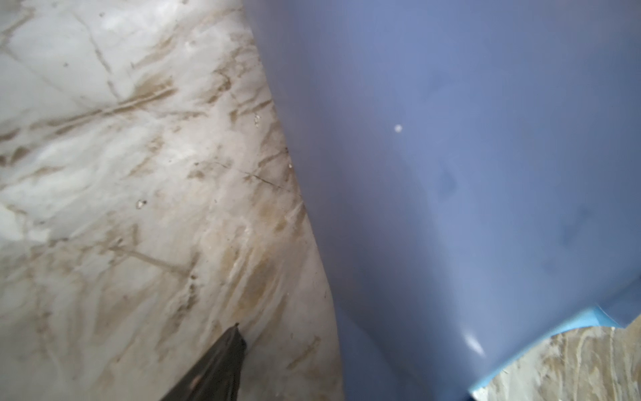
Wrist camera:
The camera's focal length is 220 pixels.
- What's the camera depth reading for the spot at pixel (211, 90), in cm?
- About 11.4 centimetres.
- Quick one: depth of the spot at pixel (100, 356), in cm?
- About 8.8 centimetres.
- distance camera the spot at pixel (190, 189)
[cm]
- About 10.4 centimetres.
